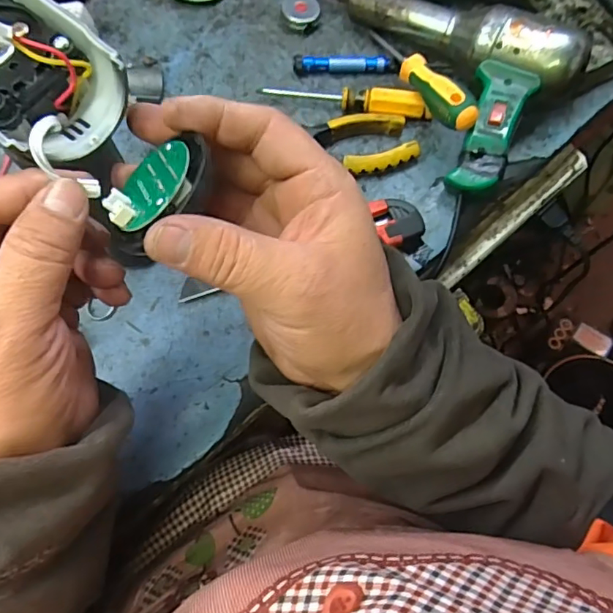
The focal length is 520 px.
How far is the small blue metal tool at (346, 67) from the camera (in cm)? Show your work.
Edge pixels: (292, 66), (399, 66)
Actual span across the view ≈ 9.3 cm
Apparent span = 399 − 292 = 107 px
Depth = focal length × actual span ÷ apparent span = 520 × 9.3 ÷ 107 = 45.2 cm
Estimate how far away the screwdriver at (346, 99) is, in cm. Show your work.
Edge pixels: (257, 90), (425, 105)
Actual span across the view ≈ 14.2 cm
Apparent span = √((425 − 257)² + (105 − 90)²) = 169 px
Depth = focal length × actual span ÷ apparent span = 520 × 14.2 ÷ 169 = 43.7 cm
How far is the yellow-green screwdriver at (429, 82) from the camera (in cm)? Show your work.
Edge pixels: (369, 31), (478, 115)
Actual span across the view ≈ 11.2 cm
Apparent span = √((478 − 369)² + (115 − 31)²) = 138 px
Depth = focal length × actual span ÷ apparent span = 520 × 11.2 ÷ 138 = 42.2 cm
